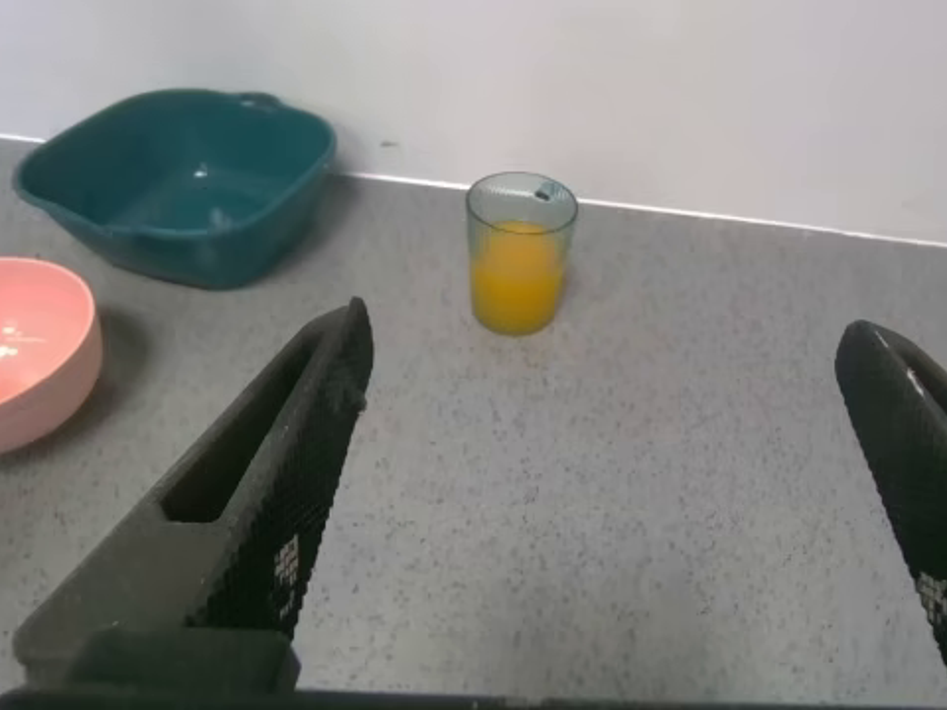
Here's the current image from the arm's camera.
[request] Which is nearest the camera out of the teal bowl and the liquid?
[reply] The liquid
[request] What length does the cup have, in cm?
[reply] 13.1 centimeters
[request] Tell me the width of the cup in the real world. Answer in cm.
[reply] 7.3 centimeters
[request] Is the teal bowl more than 9.6 centimeters in width? True or false?
[reply] True
